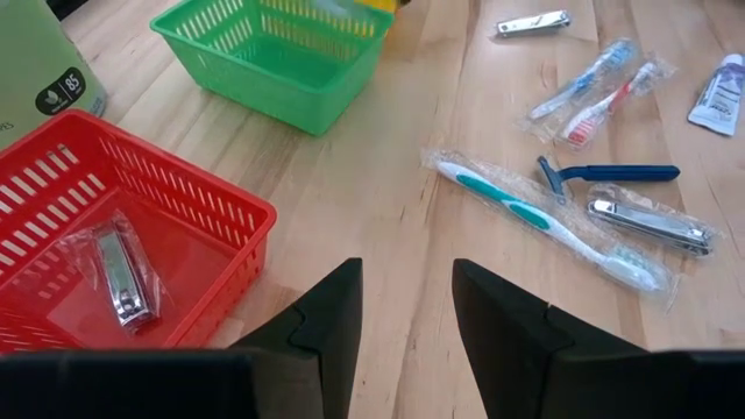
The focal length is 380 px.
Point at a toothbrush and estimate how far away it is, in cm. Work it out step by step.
Position in the image: (622, 263)
Edges: (440, 173), (657, 282)
Span in the image = √((657 - 440)² + (282 - 173)²) = 243 px
Actual span ≈ 15.6 cm
Depth = focal length · actual span / span in the image = 380 · 15.6 / 243 = 24.4 cm
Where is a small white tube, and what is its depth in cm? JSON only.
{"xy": [715, 112], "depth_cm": 33.6}
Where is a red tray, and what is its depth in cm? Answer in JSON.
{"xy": [82, 170], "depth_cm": 23.4}
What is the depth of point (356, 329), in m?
0.094
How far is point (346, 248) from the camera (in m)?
0.246
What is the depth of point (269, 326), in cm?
6.7
